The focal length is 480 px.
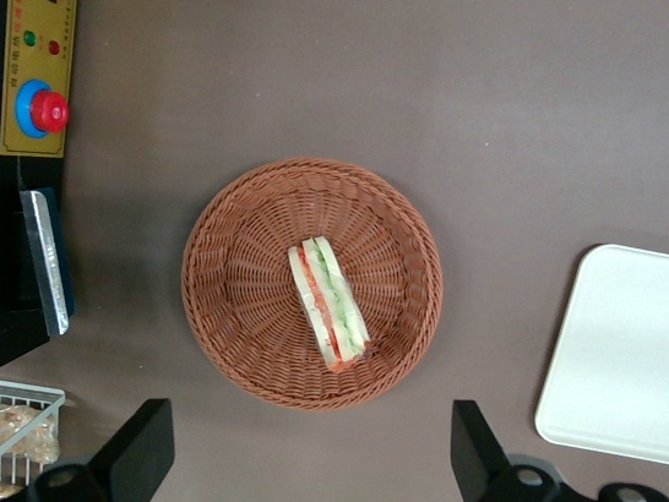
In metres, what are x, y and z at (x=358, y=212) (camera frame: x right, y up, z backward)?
(0.028, 0.045, -0.551)

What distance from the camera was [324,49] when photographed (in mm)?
534

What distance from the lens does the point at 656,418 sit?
1.919 feet

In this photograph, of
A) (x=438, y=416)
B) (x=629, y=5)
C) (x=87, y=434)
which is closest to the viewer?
(x=629, y=5)

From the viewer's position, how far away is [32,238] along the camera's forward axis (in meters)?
0.483

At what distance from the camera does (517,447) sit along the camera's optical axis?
0.610 meters

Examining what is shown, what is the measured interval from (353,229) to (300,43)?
21.7cm

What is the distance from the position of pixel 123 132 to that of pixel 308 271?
0.914 ft

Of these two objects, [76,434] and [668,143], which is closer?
[668,143]

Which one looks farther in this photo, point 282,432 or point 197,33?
point 282,432

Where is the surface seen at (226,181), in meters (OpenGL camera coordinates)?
(-0.129, 0.083, -0.573)

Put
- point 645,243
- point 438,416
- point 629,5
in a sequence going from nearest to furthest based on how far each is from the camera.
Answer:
1. point 629,5
2. point 645,243
3. point 438,416

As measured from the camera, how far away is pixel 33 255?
1.596ft

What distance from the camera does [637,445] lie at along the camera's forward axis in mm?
594

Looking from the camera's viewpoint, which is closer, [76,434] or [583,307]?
[583,307]

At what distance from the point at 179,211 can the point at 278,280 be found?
0.148 meters

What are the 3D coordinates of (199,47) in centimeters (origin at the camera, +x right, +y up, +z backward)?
(-15.3, 23.1, -54.4)

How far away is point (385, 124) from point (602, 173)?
25.6 centimetres

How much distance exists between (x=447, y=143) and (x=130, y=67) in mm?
376

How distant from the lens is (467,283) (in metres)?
0.572

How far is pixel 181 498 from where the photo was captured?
66.9 cm

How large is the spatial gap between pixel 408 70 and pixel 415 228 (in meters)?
0.180

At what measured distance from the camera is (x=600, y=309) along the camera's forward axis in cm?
56.2
